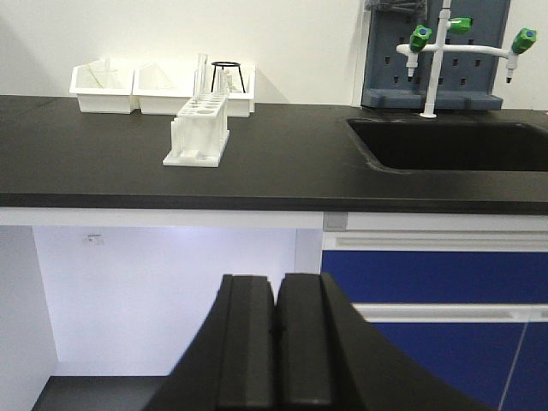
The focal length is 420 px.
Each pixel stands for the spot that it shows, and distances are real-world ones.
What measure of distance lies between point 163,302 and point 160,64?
0.695 m

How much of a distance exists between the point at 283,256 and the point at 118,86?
0.651 metres

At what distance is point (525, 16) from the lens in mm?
1277

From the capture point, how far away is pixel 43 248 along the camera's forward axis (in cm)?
106.8

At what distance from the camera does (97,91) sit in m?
1.089

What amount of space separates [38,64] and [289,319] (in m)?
1.433

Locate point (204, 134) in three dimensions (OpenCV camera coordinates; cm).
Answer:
(-12.6, -10.6, 77.5)

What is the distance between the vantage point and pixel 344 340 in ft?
0.283

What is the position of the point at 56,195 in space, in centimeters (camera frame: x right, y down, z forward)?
(-32.2, 0.5, 63.6)

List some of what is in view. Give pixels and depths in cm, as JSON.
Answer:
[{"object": "sink", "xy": [454, 145], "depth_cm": 117.5}, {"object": "tube", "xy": [203, 76], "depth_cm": 111.7}, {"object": "rack", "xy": [199, 132], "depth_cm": 77.1}]

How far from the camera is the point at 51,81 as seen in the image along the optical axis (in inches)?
51.05

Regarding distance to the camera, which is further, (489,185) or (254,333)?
(489,185)

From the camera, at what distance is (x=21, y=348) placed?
3.367ft

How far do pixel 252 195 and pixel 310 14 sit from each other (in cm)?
80.3

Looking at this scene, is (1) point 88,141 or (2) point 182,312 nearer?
(1) point 88,141

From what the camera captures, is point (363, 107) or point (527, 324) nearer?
point (527, 324)

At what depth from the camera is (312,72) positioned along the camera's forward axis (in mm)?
1309

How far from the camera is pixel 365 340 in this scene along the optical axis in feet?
0.286
